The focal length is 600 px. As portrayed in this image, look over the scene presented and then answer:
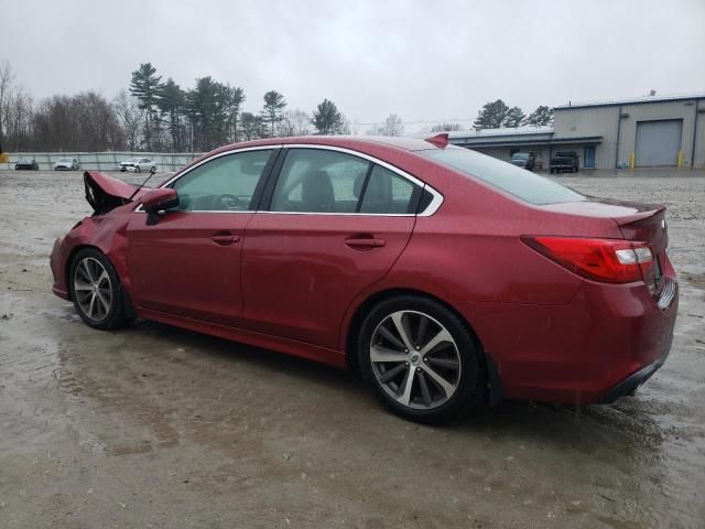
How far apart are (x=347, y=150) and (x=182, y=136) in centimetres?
7926

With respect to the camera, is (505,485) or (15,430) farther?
(15,430)

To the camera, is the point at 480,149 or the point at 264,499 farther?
the point at 480,149

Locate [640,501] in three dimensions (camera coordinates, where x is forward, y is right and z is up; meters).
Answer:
(2.56, 1.23, -1.02)

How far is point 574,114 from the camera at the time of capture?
52438 mm

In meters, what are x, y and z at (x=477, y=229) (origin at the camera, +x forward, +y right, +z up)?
(2.98, 0.62, 0.17)

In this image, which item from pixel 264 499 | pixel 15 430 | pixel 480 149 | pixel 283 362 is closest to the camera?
pixel 264 499

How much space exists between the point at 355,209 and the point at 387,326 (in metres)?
0.70

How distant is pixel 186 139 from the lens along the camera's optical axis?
77.8 m

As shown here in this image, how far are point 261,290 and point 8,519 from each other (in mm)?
1782

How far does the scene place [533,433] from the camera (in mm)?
3180

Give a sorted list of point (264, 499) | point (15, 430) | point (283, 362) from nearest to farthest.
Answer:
point (264, 499) < point (15, 430) < point (283, 362)

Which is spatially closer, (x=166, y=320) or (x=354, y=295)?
(x=354, y=295)

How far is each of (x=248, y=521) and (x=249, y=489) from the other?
0.23 meters

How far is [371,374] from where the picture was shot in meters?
3.37

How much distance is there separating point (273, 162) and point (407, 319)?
4.88 ft

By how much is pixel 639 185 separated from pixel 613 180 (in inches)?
241

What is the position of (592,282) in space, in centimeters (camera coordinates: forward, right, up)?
(270, 108, -8)

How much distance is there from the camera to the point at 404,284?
10.2 ft

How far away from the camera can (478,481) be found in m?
2.73

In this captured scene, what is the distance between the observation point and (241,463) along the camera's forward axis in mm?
2871

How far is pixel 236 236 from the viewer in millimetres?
3855

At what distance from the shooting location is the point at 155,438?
122 inches
